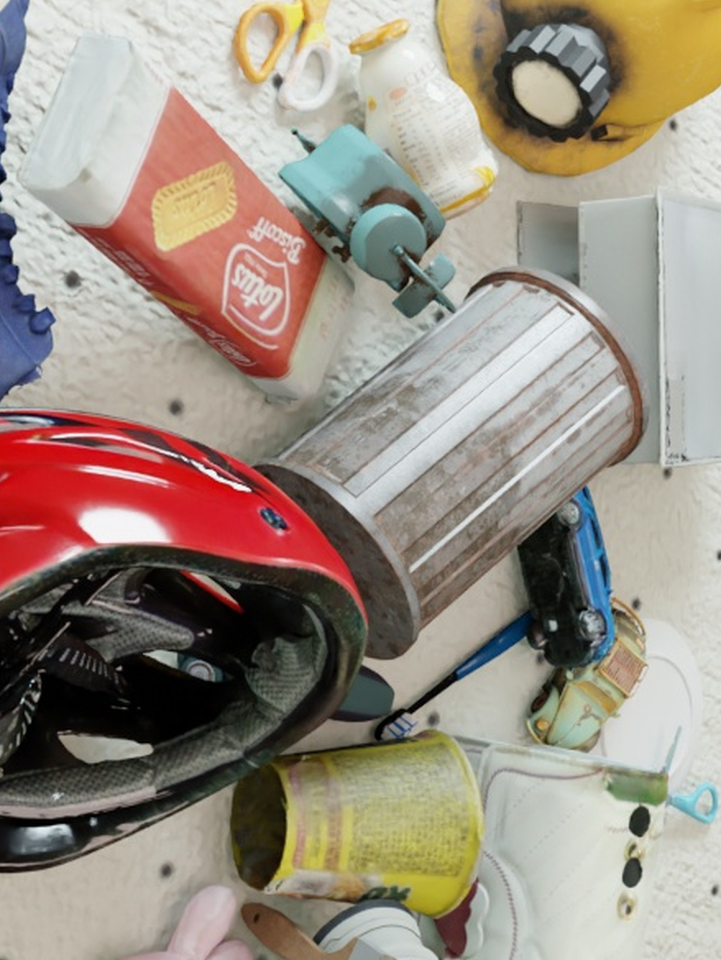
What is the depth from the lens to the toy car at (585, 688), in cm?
94.0
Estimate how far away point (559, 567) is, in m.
0.887
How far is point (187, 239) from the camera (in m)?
0.690
